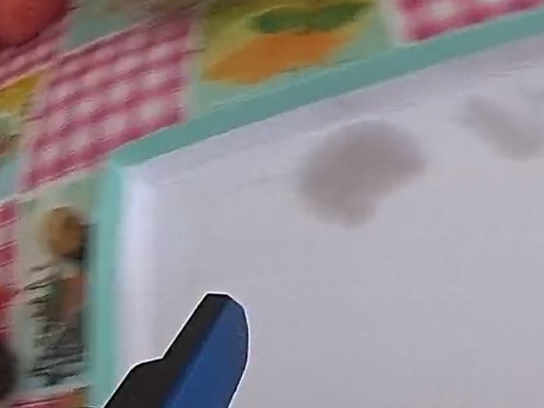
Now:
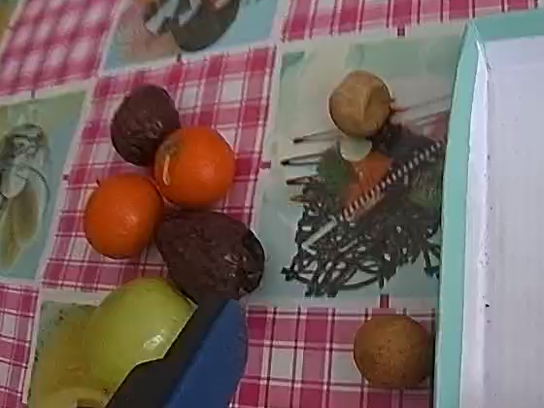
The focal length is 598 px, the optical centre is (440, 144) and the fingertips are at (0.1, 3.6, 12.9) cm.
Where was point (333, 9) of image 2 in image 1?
[54, 159]
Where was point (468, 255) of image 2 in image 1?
[121, 338]
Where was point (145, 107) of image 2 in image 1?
out of view
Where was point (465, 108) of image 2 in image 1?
[110, 226]
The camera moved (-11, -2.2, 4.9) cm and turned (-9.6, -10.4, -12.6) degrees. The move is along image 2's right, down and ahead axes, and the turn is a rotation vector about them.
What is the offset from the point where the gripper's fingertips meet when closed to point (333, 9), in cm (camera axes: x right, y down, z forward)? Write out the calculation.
Same point in image 1: (54, 159)
Lens distortion: too large to triangulate
Depth ~ 27.8 cm
Right of the camera ~ -5.1 cm
Down from the camera ~ -6.5 cm
Offset = (right, down, depth) - fingertips = (-5.1, -6.5, 27.8) - (0.1, 3.6, 12.9) = (-5.2, -10.1, 14.9) cm
Between the fingers? no
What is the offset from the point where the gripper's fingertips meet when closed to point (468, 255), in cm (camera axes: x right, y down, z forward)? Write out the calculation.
Same point in image 1: (121, 338)
Lens distortion: too large to triangulate
Depth ~ 19.5 cm
Right of the camera = (x - centre x) * depth / focal length = (468 - 440) * 19.5 / 598 = 0.9 cm
Down from the camera = (y - centre y) * depth / focal length = (255 - 144) * 19.5 / 598 = 3.6 cm
Offset = (right, down, depth) - fingertips = (0.9, 3.6, 19.5) - (0.1, 3.6, 12.9) = (0.8, 0.0, 6.6) cm
Between the fingers? no
